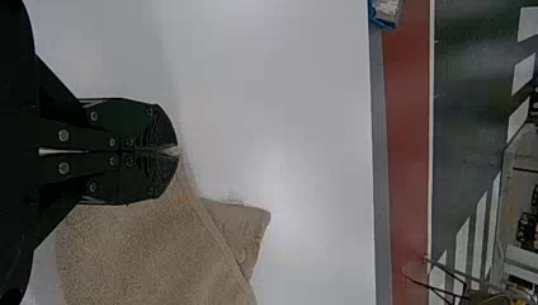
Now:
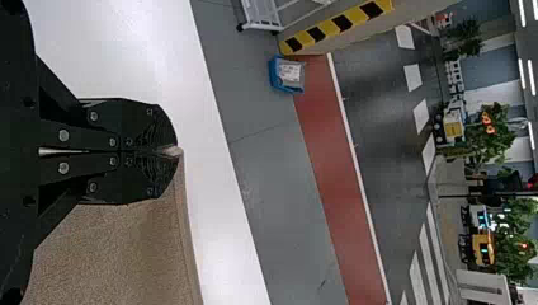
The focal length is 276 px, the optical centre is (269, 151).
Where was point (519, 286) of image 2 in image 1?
out of view
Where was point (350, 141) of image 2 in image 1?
[431, 91]
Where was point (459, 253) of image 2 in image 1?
[517, 231]
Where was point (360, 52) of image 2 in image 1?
out of view
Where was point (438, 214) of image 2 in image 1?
[506, 186]
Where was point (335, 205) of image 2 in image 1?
[400, 154]
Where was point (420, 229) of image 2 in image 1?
[481, 197]
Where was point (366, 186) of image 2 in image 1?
[435, 141]
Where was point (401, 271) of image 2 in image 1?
[448, 231]
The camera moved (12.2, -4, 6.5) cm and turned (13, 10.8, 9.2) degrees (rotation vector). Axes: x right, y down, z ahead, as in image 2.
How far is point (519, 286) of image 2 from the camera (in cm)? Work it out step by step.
In image 1: out of view, so can't triangulate
Depth ~ 747.5 cm
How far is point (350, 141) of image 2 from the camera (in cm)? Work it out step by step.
In image 1: (431, 91)
Lens distortion: small
With the camera's turn undone = (431, 91) rotated by (-13, -10.8, -9.2) degrees = (358, 138)
Parallax in x = 358 - 350 = 8 px, too small to triangulate
Depth ~ 290.4 cm
